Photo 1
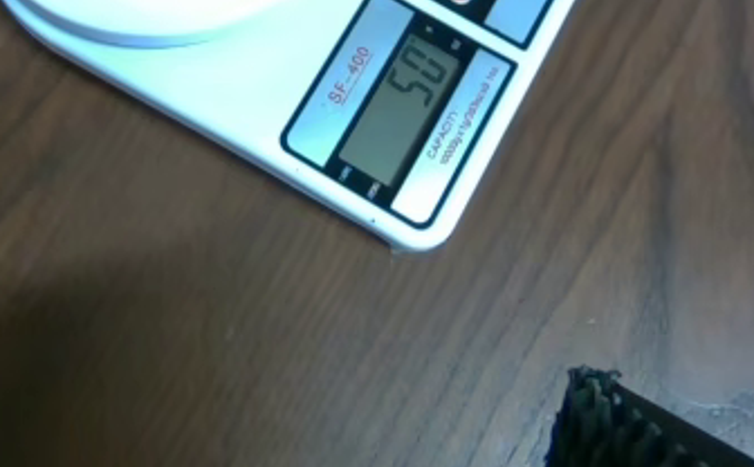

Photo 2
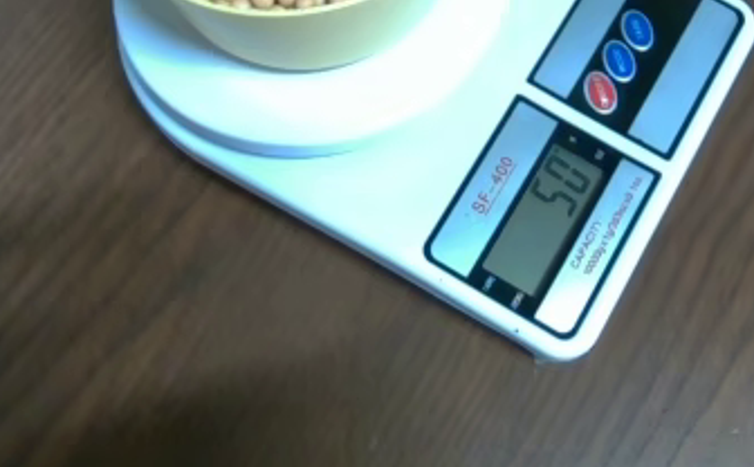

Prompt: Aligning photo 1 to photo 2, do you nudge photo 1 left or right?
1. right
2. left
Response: 1.

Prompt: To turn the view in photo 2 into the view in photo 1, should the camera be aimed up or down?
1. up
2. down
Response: 2.

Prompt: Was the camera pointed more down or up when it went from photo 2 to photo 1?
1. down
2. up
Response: 1.

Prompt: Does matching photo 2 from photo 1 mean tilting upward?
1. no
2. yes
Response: 2.

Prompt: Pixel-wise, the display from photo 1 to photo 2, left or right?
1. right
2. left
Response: 1.

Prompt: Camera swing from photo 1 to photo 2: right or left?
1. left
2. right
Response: 1.

